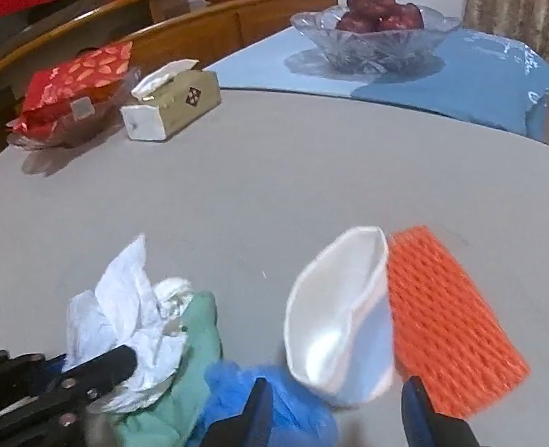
**Question:** What distance is point (x=151, y=227) from the camera at (millimeters)? Leave out the unit.
**Answer:** 349

**Question:** am i right that point (x=357, y=326) is further from camera than point (x=500, y=228)
Answer yes or no.
**Answer:** no

**Question:** How far does point (x=16, y=328) lie from the point of view of this shot (millimeters)? Leave out the unit.
**Answer:** 289

**Question:** From the camera's point of view, which is nearer: point (x=464, y=95) or point (x=285, y=399)?
**Answer:** point (x=285, y=399)

**Question:** Please verify whether the lens is less than 300 mm from point (x=348, y=343). Answer yes or no.
**Answer:** yes

**Question:** What is the true 3D distance from point (x=285, y=399) to point (x=464, y=95) (millimeters)? Leave out the unit.
**Answer:** 481

